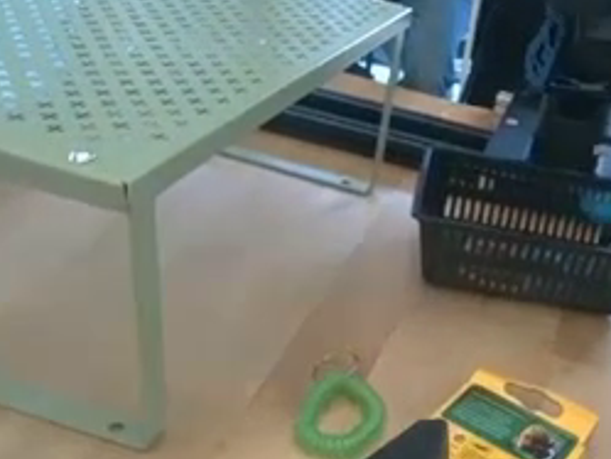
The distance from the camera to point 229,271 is 500 mm.
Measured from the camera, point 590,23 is 535 mm away.
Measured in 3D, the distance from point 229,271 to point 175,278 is 32 mm.
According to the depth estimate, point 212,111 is 354 mm from the camera.
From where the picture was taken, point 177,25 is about 442 mm away.
